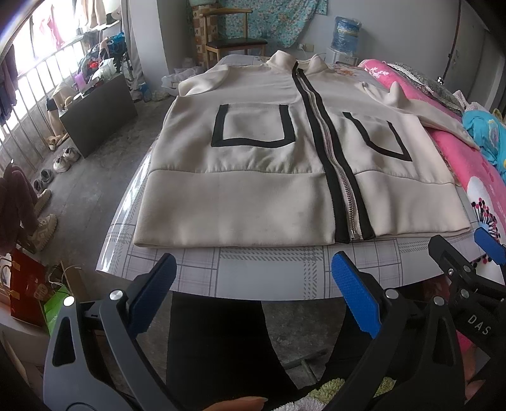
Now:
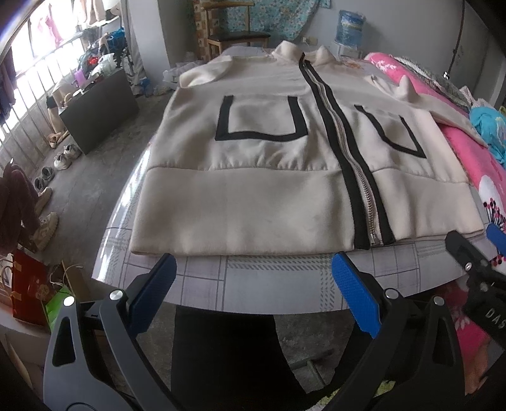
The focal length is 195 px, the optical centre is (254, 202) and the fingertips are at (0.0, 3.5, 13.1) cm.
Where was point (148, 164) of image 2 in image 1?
[150, 167]
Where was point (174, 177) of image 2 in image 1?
[173, 179]
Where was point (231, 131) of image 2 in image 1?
[225, 137]
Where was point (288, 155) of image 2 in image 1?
[276, 160]
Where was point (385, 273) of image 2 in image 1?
[366, 266]
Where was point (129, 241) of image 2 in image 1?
[133, 234]
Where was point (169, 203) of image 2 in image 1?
[169, 201]
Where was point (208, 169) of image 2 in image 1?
[204, 172]
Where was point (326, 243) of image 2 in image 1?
[308, 237]
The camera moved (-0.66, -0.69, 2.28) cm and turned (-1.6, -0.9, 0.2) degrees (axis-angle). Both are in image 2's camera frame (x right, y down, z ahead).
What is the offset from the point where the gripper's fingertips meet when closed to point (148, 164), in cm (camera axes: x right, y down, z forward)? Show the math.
Same point in image 1: (150, 167)
Lens distortion: too large to triangulate
Depth ≈ 19.0 cm
Right of the camera ≈ -11.7 cm
Down from the camera ≈ -4.2 cm
From the fingertips = (right, down, depth) - fingertips = (-11.7, -4.2, 19.0) - (0.0, 3.5, 13.1) = (-11.7, -7.7, 5.9) cm
Between the fingers? no
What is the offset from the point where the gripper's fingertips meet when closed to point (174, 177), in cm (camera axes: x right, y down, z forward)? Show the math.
Same point in image 1: (173, 179)
Lens distortion: small
Without the rotation = (173, 179) rotated by (1.6, 0.9, -0.2) degrees = (176, 174)
Shift in y = 174 - 177 = -3 px, too small to triangulate
Depth ≈ 18.0 cm
Right of the camera ≈ -7.9 cm
Down from the camera ≈ -2.4 cm
From the fingertips = (right, down, depth) - fingertips = (-7.9, -2.4, 18.0) - (0.0, 3.5, 13.1) = (-7.9, -5.9, 4.9) cm
Between the fingers? no
